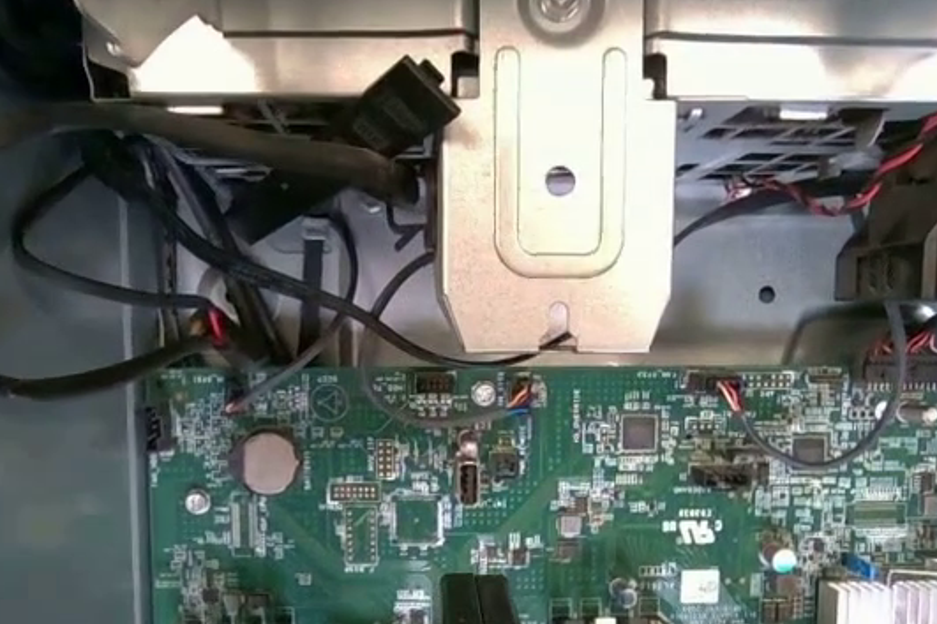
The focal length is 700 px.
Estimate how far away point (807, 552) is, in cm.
23.7
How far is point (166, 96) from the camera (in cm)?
14.5
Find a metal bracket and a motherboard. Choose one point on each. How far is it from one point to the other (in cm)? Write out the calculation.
Metal bracket: pixel (554, 228), depth ≈ 14.4 cm
Motherboard: pixel (314, 506), depth ≈ 23.3 cm
Offset in the image plane ≈ 9.7 cm
Depth offset = 23.3 − 14.4 = 8.9 cm
Total distance = √(offset in the image plane² + depth offset²) = √(9.7² + 8.9²) = 13.2 cm
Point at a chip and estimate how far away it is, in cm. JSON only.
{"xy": [641, 427], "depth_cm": 23.2}
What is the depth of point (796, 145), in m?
0.187
